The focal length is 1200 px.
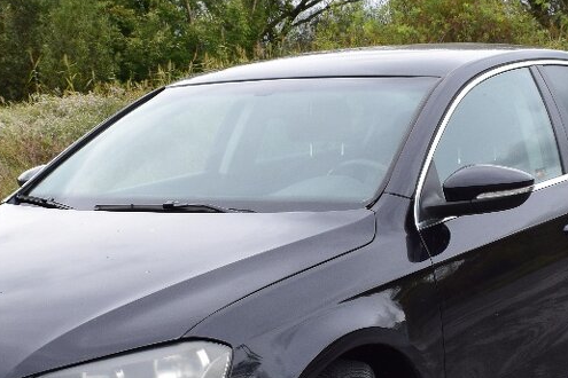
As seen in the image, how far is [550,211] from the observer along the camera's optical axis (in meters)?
4.26

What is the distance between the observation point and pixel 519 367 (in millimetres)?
3995

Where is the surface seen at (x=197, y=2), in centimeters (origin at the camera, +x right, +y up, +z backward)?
(-221, 480, -3169)

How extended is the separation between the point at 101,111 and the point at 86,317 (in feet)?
38.2

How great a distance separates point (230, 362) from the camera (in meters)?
2.97

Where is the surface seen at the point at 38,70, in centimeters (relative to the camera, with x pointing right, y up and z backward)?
(-589, 283, -2948)

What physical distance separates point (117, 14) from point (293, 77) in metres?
28.6

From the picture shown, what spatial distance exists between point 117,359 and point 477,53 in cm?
224

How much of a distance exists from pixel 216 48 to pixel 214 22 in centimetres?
91

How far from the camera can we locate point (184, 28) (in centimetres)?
3132

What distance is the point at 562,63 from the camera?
4945mm

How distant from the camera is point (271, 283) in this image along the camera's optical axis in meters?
3.20

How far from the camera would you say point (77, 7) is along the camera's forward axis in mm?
31076

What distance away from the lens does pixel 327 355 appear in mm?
3150

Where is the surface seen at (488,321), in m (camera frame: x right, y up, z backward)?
(0.66, -0.42, -3.82)

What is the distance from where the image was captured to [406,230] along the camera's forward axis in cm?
367

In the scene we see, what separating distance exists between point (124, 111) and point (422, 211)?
5.64 feet

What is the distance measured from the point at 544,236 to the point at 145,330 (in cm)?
175
